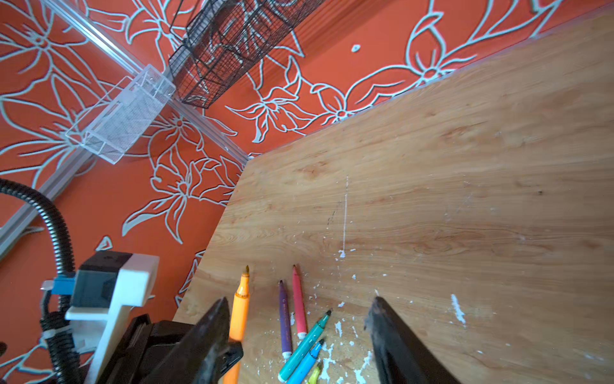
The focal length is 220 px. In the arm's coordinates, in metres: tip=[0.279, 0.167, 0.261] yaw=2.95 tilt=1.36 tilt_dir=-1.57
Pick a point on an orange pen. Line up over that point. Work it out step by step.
Orange pen: pixel (241, 296)
Spot straight below the gripper: (453, 377)
Error right in the image ~ -0.112 m
Error up in the image ~ 0.048 m
Image right, in the arm's axes = (cos(yaw), sin(yaw)) = (cos(2.95), sin(2.95)) = (-0.982, 0.190)
Image up, in the arm's axes = (-sin(yaw), cos(yaw)) = (-0.190, -0.982)
Move = error right * image right + error up * image up = -0.112 * (-0.982, 0.190) + 0.048 * (-0.190, -0.982) = (0.101, -0.068) m
New position = tip + move = (0.279, 0.167) + (0.101, -0.068) = (0.380, 0.099) m
Distance to move = sqrt(0.101**2 + (-0.068)**2) = 0.122 m
Lined up already (within 0.02 m)? 0.122 >= 0.02, so no
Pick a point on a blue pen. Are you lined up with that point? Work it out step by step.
Blue pen: pixel (308, 362)
Spot straight below the gripper: (453, 377)
Error right in the image ~ -0.179 m
Error up in the image ~ 0.030 m
Image right, in the arm's axes = (cos(yaw), sin(yaw)) = (cos(2.95), sin(2.95)) = (-0.982, 0.190)
Image up, in the arm's axes = (-sin(yaw), cos(yaw)) = (-0.190, -0.982)
Move = error right * image right + error up * image up = -0.179 * (-0.982, 0.190) + 0.030 * (-0.190, -0.982) = (0.170, -0.063) m
New position = tip + move = (0.279, 0.167) + (0.170, -0.063) = (0.449, 0.104) m
Distance to move = sqrt(0.170**2 + (-0.063)**2) = 0.181 m
Lined up (within 0.02 m)? 0.181 >= 0.02, so no
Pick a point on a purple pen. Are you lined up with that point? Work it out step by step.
Purple pen: pixel (284, 312)
Spot straight below the gripper: (453, 377)
Error right in the image ~ -0.230 m
Error up in the image ~ 0.105 m
Image right, in the arm's axes = (cos(yaw), sin(yaw)) = (cos(2.95), sin(2.95)) = (-0.982, 0.190)
Image up, in the arm's axes = (-sin(yaw), cos(yaw)) = (-0.190, -0.982)
Move = error right * image right + error up * image up = -0.230 * (-0.982, 0.190) + 0.105 * (-0.190, -0.982) = (0.206, -0.147) m
New position = tip + move = (0.279, 0.167) + (0.206, -0.147) = (0.485, 0.020) m
Distance to move = sqrt(0.206**2 + (-0.147)**2) = 0.253 m
Lined up (within 0.02 m)? 0.253 >= 0.02, so no
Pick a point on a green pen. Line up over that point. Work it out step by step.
Green pen: pixel (316, 331)
Spot straight below the gripper: (453, 377)
Error right in the image ~ -0.160 m
Error up in the image ~ 0.065 m
Image right, in the arm's axes = (cos(yaw), sin(yaw)) = (cos(2.95), sin(2.95)) = (-0.982, 0.190)
Image up, in the arm's axes = (-sin(yaw), cos(yaw)) = (-0.190, -0.982)
Move = error right * image right + error up * image up = -0.160 * (-0.982, 0.190) + 0.065 * (-0.190, -0.982) = (0.145, -0.094) m
New position = tip + move = (0.279, 0.167) + (0.145, -0.094) = (0.424, 0.073) m
Distance to move = sqrt(0.145**2 + (-0.094)**2) = 0.173 m
Lined up already (within 0.02 m)? 0.173 >= 0.02, so no
